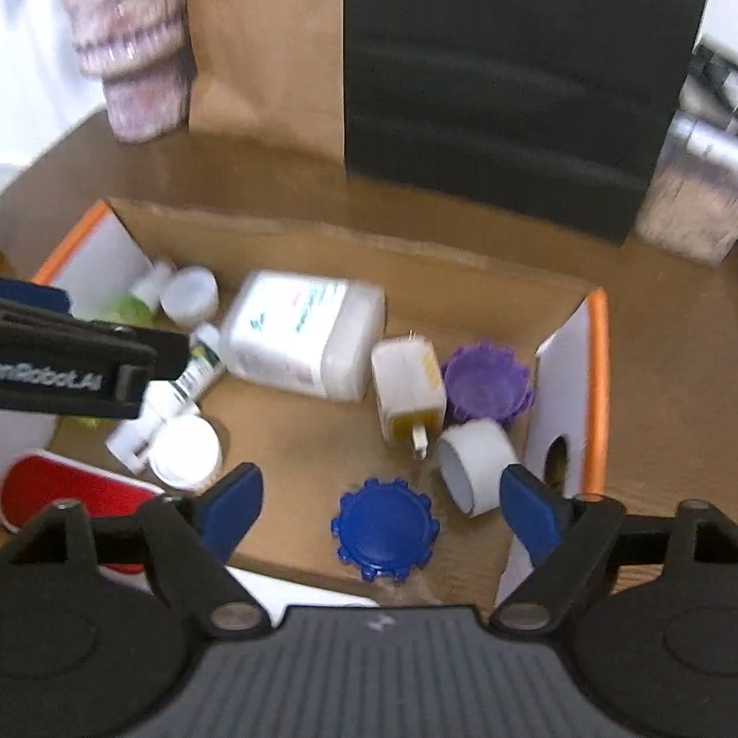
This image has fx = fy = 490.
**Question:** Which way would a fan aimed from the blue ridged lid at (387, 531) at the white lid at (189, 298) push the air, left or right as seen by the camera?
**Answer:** Left

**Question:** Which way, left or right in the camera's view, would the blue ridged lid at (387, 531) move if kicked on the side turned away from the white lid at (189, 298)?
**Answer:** Left

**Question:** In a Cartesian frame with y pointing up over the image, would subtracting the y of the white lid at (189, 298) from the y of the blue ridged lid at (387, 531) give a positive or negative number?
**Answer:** Negative

